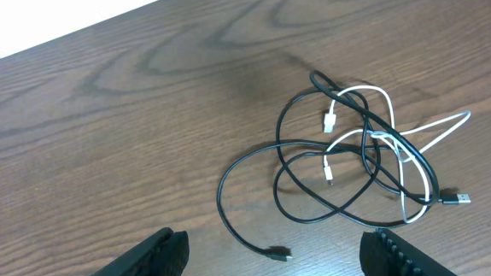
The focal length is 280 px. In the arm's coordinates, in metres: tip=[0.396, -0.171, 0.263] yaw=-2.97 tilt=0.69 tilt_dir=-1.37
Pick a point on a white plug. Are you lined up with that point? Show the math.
White plug: at (329, 121)
Where the gripper would land if lowered vertically: (279, 220)
Offset right in the picture: about 0.067 m
Offset up in the picture: about 0.130 m
Picture right, in the arm's axes = (cos(yaw), sin(yaw)) = (cos(-2.97), sin(-2.97)) = (-0.985, -0.171)
Picture up, in the arm's axes = (-sin(yaw), cos(yaw)) = (0.171, -0.985)
Move = offset right * picture right + offset up * picture up = 0.067 * (-0.985, -0.171) + 0.130 * (0.171, -0.985) = (-0.044, -0.140) m
Target = tip + move = (0.396, -0.171) + (-0.044, -0.140) = (0.352, -0.311) m
Distance to move = sqrt((-0.044)^2 + (-0.140)^2) = 0.147 m
Lined up (within 0.02 m)? 0.147 >= 0.02, so no
